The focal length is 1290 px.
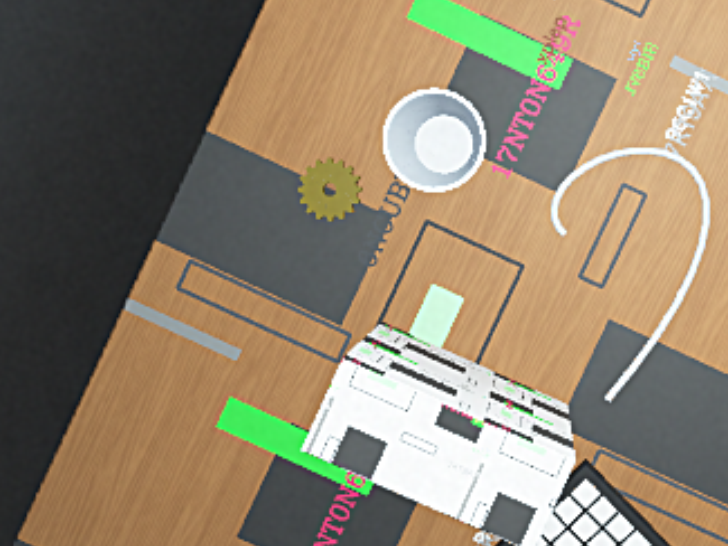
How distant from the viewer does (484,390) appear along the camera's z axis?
0.917 m

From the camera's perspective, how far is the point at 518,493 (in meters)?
0.812

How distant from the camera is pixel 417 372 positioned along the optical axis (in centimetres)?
87.6

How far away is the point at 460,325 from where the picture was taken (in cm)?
101.7

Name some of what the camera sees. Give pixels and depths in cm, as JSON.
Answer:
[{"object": "cup", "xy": [433, 139], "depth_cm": 100.6}, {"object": "gear", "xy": [321, 180], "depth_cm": 101.6}]

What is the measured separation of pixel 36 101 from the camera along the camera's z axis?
1.188 meters

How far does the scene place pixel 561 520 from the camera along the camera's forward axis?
1.004m

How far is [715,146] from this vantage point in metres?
0.981
